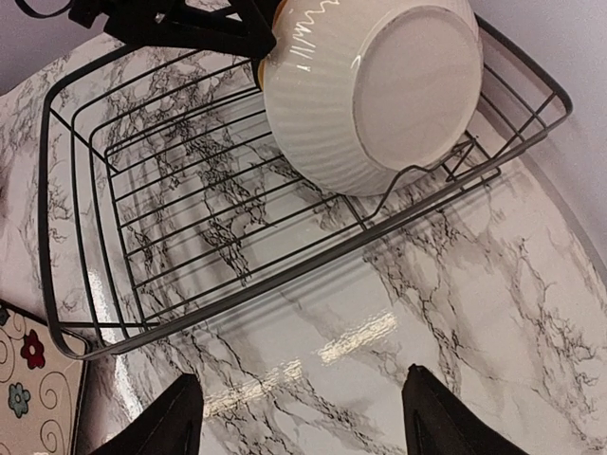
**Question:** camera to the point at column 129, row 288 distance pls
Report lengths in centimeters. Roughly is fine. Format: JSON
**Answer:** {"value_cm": 26}

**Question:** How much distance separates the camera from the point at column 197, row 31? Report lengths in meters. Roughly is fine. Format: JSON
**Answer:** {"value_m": 0.14}

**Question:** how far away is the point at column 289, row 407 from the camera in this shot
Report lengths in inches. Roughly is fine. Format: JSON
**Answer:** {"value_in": 9}

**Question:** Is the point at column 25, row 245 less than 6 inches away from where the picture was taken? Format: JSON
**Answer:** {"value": false}

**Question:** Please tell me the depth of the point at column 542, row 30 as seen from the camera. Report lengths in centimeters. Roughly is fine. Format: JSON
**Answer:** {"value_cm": 22}

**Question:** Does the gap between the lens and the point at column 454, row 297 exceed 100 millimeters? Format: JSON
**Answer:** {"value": true}

